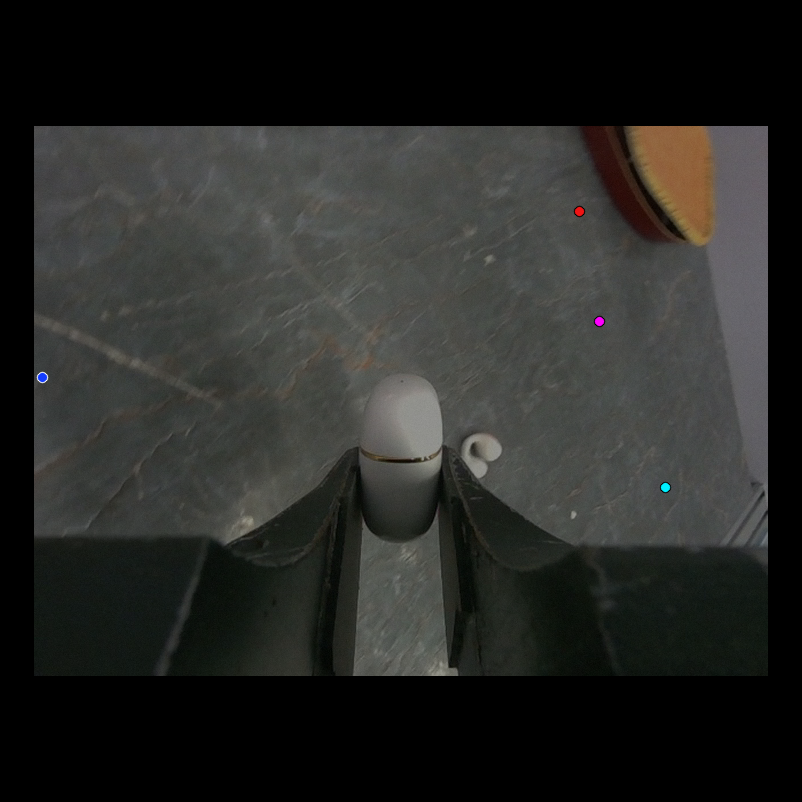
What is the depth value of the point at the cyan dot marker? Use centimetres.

46.0 cm

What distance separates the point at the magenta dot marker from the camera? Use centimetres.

40.7 cm

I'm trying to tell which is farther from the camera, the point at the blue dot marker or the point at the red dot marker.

the point at the red dot marker

